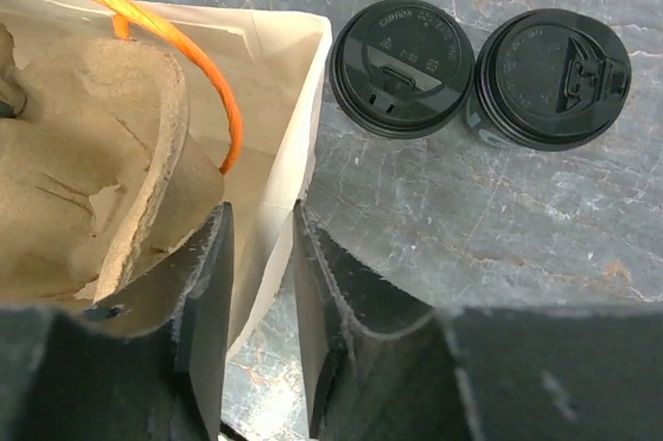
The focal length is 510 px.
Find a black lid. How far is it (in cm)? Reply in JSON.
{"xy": [401, 55], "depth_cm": 31.5}
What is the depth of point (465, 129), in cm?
40.7
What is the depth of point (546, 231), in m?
0.394
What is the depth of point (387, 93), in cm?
31.0
